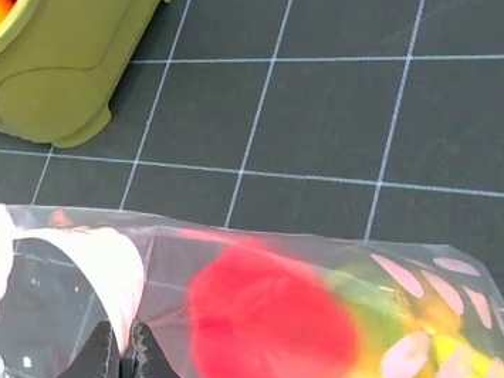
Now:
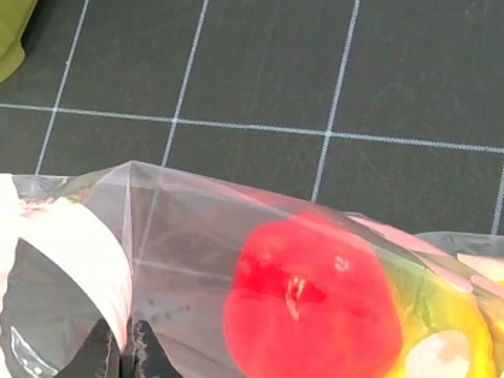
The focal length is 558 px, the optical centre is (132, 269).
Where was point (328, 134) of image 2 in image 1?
[379, 183]
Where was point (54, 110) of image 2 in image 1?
[135, 162]
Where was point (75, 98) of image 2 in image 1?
[154, 152]
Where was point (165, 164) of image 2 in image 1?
[231, 208]
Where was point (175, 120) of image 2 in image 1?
[241, 171]
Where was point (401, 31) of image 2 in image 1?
[446, 94]
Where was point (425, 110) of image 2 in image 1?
[468, 162]
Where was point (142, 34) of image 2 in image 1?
[214, 98]
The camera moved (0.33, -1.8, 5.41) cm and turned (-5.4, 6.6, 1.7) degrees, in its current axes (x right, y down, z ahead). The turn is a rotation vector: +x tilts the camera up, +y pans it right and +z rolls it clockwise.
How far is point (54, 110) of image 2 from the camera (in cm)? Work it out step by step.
In image 1: (135, 162)
Lens distortion: small
Corrected for the turn = (135, 162) rotated by (5.4, -6.6, -1.7) degrees = (66, 106)
Shift in x = 66 - 54 = 12 px
Pixels from centre = 66 - 132 = -66 px
Depth = (focal length * move right - pixels from centre * move ahead) / shift = (558 * 0.33 - (-66) * 5.41) / 12 = (184.14 - (-357.06)) / 12 = 541.2 / 12 = 45.1 cm
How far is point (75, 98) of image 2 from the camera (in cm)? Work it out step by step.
In image 1: (154, 152)
Lens distortion: small
Corrected for the turn = (154, 152) rotated by (5.4, -6.6, -1.7) degrees = (85, 96)
Shift in x = 85 - 75 = 10 px
Pixels from centre = 85 - 132 = -47 px
Depth = (focal length * move right - pixels from centre * move ahead) / shift = (558 * 0.33 - (-47) * 5.41) / 10 = (184.14 - (-254.27)) / 10 = 438.41 / 10 = 43.8 cm
